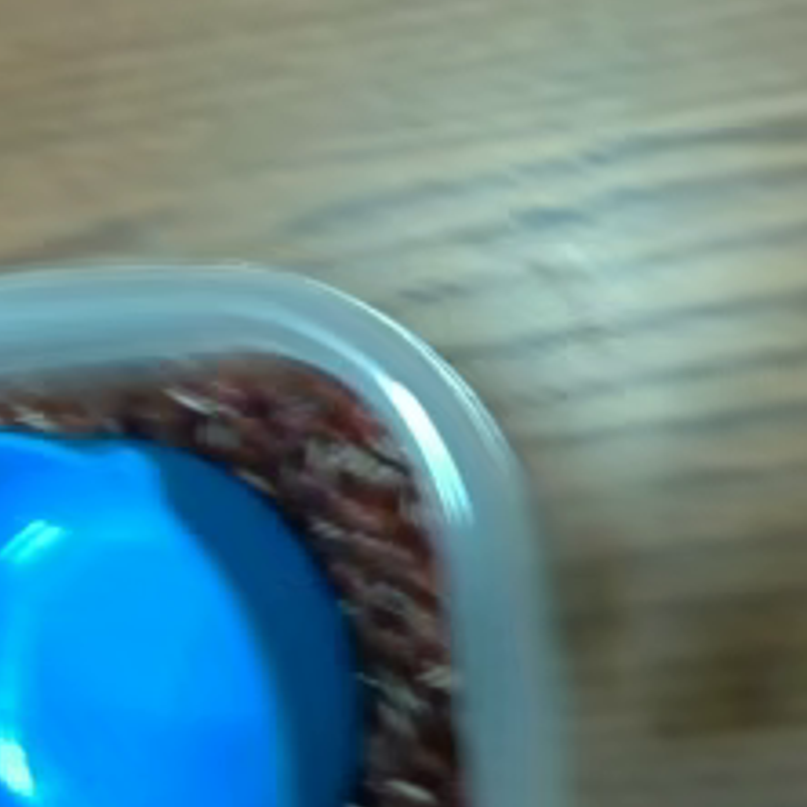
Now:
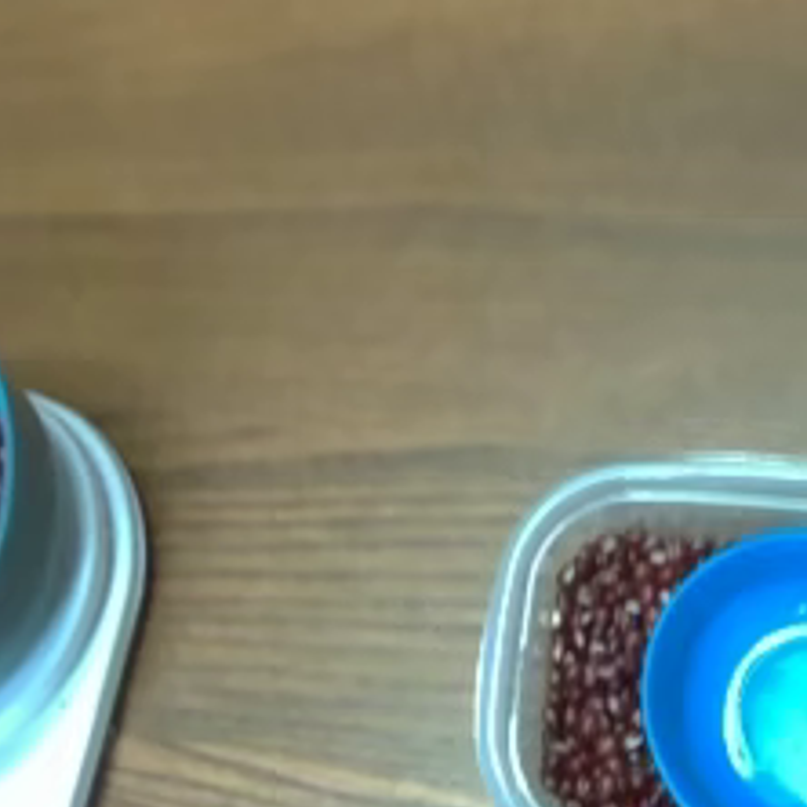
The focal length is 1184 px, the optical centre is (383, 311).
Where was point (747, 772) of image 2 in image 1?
[23, 801]
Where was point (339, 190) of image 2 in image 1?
out of view
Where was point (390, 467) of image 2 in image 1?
out of view
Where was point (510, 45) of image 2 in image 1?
out of view
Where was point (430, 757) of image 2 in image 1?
out of view
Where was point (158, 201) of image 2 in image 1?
out of view
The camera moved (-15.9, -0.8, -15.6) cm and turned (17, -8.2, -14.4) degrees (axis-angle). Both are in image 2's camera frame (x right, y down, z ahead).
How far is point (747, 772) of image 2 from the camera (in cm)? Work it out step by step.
Match in image 1: (23, 801)
Lens distortion: small
With the camera's turn undone = (23, 801) rotated by (-17, 8.2, 14.4) degrees = (-16, 1139)
Shift in x = -16 - 747 = -763 px
Pixels from centre = -16 - 383 = -399 px
Depth = (focal length * move right - pixels from centre * move ahead) / shift = (1184 * (-15.9) - (-399) * (-15.6)) / (-763) = (-18825.6 - 6224.4) / (-763) = -25050 / (-763) = 32.8 cm
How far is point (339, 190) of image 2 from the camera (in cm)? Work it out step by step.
Match in image 1: out of view, so can't triangulate
Depth: about 49.8 cm
